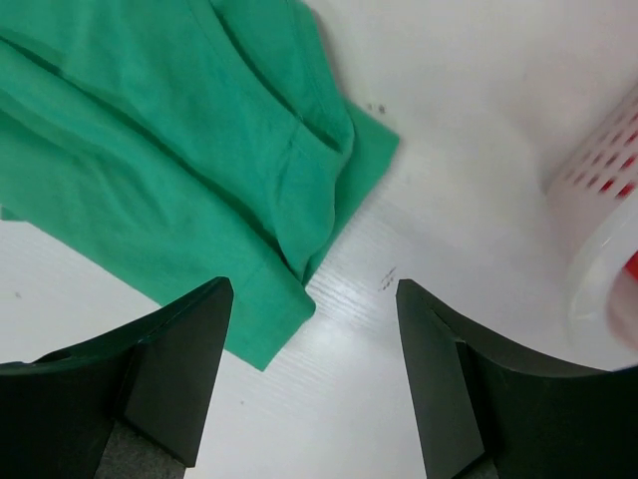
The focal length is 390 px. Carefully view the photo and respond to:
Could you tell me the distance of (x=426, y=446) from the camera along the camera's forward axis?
0.348 feet

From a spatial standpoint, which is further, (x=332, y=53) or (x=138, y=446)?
(x=332, y=53)

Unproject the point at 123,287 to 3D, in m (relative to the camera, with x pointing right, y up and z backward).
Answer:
(-0.127, -0.032, -0.241)

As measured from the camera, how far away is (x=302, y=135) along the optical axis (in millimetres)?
176

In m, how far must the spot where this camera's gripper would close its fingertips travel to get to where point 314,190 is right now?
0.05

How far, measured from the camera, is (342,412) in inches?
10.92

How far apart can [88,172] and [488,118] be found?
195mm

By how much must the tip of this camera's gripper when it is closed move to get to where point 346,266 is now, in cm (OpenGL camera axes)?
(1.7, 0.1, -8.3)

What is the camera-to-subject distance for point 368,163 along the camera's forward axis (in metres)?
0.19

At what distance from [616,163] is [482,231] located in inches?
3.12

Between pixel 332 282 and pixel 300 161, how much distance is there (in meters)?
0.09

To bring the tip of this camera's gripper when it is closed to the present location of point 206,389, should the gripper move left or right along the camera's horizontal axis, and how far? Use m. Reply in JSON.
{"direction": "left", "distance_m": 0.032}

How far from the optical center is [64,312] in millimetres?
249

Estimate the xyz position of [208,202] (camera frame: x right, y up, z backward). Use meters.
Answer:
(-0.059, 0.017, -0.195)

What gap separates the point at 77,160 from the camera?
0.582 feet

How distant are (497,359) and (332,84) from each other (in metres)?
0.14

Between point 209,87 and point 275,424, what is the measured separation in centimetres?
23.0

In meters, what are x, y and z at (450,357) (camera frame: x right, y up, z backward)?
(0.027, -0.026, -0.085)

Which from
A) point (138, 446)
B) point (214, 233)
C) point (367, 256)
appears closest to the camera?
point (138, 446)

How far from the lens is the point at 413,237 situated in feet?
0.73

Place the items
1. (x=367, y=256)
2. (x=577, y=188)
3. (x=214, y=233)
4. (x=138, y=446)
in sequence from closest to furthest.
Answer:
(x=138, y=446), (x=577, y=188), (x=214, y=233), (x=367, y=256)

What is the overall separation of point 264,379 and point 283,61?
0.20 m

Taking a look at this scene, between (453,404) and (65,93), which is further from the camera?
(65,93)

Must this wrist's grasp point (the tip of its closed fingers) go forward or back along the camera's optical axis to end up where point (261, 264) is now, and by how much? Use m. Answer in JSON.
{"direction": "forward", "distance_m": 0.054}

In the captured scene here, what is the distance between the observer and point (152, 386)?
85mm

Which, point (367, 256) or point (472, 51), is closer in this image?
point (472, 51)

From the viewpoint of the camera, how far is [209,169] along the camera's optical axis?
0.20 metres
